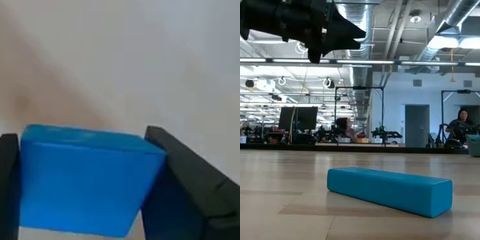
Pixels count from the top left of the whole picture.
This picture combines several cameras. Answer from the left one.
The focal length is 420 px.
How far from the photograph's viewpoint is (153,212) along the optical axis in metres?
0.084

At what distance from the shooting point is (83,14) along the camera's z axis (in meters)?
0.202

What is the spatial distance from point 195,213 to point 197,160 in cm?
2.2

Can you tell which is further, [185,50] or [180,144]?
[185,50]

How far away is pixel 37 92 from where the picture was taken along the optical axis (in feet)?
0.661

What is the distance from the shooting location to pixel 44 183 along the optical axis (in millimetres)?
93

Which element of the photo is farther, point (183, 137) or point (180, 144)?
point (183, 137)

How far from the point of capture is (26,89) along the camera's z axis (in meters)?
0.201

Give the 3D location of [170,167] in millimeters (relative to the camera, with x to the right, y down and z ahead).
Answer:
(9, 9, 89)

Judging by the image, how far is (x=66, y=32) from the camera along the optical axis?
201mm

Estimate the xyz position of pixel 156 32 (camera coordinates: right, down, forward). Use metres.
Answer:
(0.016, -0.041, 0.202)

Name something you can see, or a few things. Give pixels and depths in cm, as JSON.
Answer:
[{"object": "small blue block", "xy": [84, 176], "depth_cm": 9.2}]

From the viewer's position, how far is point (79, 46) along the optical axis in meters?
0.201

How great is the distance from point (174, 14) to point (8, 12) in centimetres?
8.0

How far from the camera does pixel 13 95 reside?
20.1cm

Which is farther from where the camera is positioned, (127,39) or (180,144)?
(127,39)

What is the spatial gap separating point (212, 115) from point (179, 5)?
0.173 ft

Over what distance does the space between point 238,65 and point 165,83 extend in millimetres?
32
